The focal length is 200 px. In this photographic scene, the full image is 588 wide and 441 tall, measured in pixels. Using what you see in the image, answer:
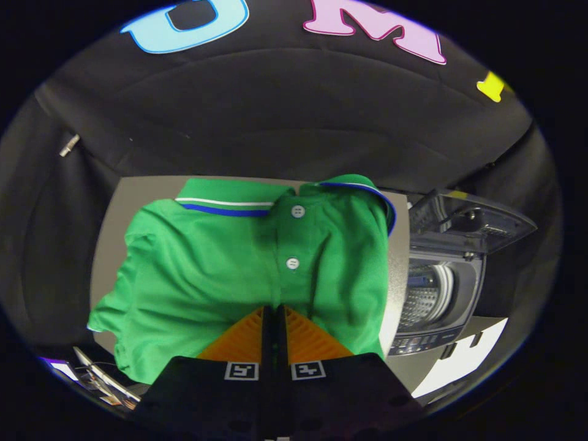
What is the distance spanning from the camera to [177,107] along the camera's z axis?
17.00 inches

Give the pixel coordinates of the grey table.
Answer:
(106, 245)

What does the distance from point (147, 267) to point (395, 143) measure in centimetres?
79.1

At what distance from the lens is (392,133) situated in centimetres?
55.9

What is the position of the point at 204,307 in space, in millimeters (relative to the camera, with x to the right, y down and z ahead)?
(-76, 87, 144)

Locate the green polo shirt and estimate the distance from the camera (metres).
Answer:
[222,263], 0.164 metres

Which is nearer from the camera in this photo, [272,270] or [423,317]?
[272,270]

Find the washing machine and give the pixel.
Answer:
(439, 293)

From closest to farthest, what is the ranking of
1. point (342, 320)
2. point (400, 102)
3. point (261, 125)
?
point (342, 320) < point (400, 102) < point (261, 125)

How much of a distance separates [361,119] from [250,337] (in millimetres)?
660

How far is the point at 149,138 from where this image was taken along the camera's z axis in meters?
0.54

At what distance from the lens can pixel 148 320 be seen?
126 mm

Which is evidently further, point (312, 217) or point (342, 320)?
point (312, 217)

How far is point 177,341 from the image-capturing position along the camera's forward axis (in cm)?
12.0

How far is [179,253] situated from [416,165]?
892 millimetres

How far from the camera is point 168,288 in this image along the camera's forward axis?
0.15m

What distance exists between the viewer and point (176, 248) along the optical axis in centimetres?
16.7

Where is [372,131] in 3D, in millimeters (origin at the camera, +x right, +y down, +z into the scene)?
(272, -343, 563)

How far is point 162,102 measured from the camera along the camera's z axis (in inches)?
15.39

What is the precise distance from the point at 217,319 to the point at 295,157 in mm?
697
